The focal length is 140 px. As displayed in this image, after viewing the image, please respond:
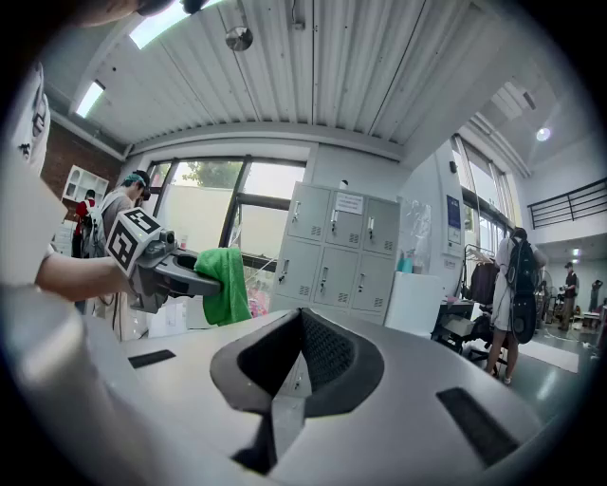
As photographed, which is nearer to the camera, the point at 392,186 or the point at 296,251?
the point at 296,251

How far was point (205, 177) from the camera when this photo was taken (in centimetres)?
201.2

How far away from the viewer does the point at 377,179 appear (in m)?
1.596

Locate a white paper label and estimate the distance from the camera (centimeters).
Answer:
[351, 203], 110.4 centimeters

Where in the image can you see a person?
[501, 308]

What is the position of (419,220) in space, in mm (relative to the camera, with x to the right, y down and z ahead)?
(1105, -187, 1148)

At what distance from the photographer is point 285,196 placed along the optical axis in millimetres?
1905

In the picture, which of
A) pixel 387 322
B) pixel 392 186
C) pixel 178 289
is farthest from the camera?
pixel 392 186

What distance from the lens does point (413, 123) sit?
1.135 meters

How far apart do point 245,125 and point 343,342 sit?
7.890ft

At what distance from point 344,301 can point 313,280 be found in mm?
292

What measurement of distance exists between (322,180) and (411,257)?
1231 millimetres

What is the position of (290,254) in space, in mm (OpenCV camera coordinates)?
(-100, 110, 1073)

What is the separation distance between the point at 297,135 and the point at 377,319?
2170mm

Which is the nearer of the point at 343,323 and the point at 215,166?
the point at 343,323

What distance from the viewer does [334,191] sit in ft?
3.670

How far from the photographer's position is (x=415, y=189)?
157.0cm

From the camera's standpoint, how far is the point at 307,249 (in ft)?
3.525

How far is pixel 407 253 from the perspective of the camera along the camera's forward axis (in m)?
1.082
